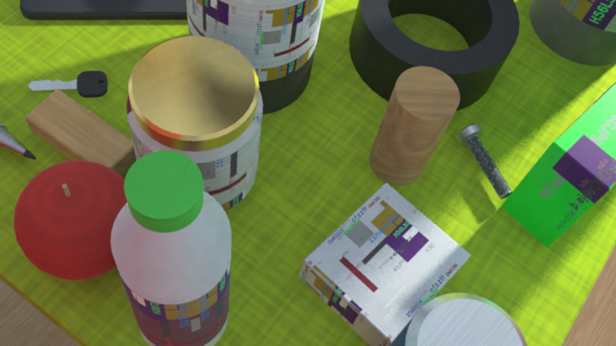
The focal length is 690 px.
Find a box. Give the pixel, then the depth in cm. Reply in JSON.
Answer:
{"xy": [382, 266], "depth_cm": 40.6}

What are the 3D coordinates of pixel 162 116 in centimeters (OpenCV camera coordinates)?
(-7.7, -3.0, 36.3)

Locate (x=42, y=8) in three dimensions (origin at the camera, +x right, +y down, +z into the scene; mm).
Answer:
(-192, -119, 497)

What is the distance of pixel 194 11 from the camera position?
0.419m

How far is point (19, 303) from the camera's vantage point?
4.334ft

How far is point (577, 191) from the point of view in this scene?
0.404 m

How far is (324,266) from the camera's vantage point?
15.84 inches

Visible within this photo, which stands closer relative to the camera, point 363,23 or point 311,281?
point 311,281

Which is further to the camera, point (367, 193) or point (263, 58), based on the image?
point (367, 193)

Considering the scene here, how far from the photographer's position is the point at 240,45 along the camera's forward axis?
417 mm

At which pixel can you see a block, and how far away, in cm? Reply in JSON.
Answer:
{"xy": [80, 133], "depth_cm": 43.9}

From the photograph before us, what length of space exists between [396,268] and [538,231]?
4.41 inches

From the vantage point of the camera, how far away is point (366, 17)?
0.475 m

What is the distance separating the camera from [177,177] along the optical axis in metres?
0.268

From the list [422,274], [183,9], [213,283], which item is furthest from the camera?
[183,9]

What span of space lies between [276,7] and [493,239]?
0.209 m

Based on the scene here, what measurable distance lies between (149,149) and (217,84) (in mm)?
51

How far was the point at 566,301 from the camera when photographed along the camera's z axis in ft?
1.446

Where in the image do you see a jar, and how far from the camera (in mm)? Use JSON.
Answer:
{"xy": [199, 111], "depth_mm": 367}

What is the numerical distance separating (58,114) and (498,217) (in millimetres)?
299
